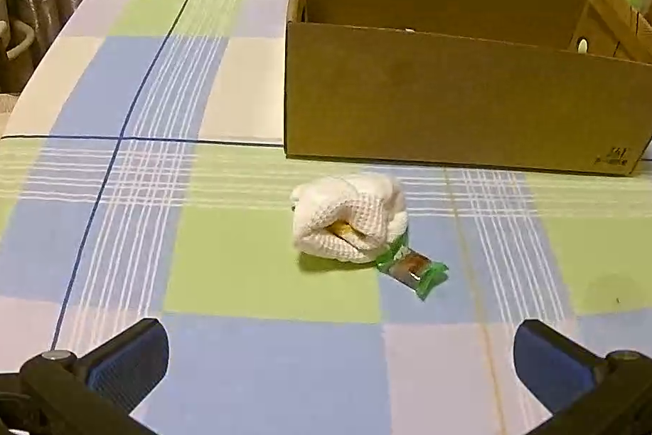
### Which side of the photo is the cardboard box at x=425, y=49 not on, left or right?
left

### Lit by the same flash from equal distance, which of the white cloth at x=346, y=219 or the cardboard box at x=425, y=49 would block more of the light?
the cardboard box

